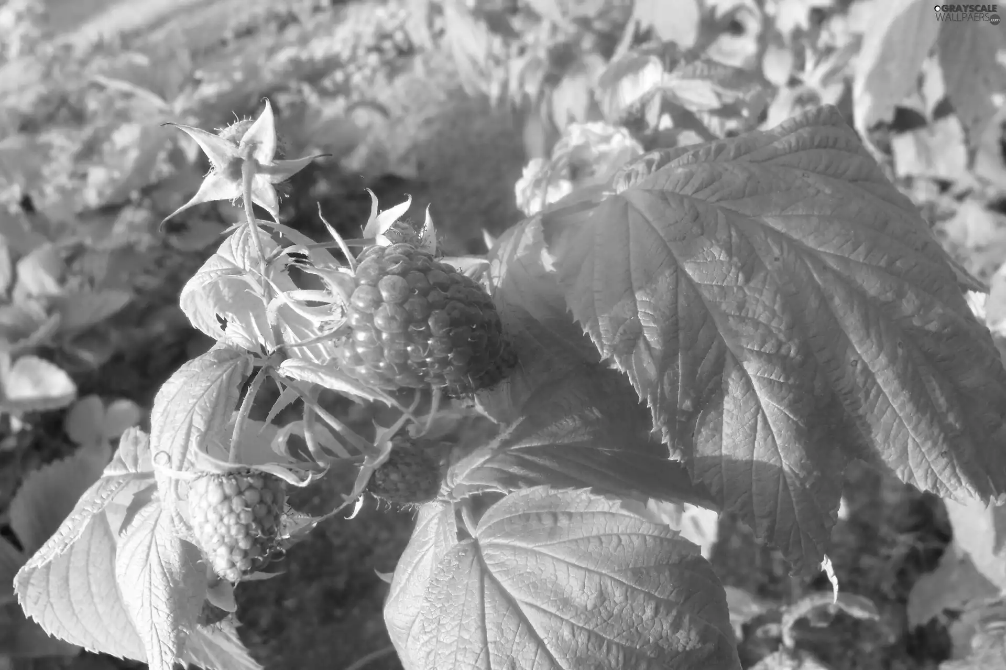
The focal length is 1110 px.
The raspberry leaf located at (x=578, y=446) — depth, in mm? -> 181 millimeters
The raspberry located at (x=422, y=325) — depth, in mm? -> 147 millimeters
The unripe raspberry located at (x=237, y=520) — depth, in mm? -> 144 millimeters
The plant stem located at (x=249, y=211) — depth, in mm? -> 144 millimeters
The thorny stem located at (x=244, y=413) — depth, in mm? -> 150 millimeters
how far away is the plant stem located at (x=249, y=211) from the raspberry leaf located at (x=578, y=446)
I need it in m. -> 0.068 meters
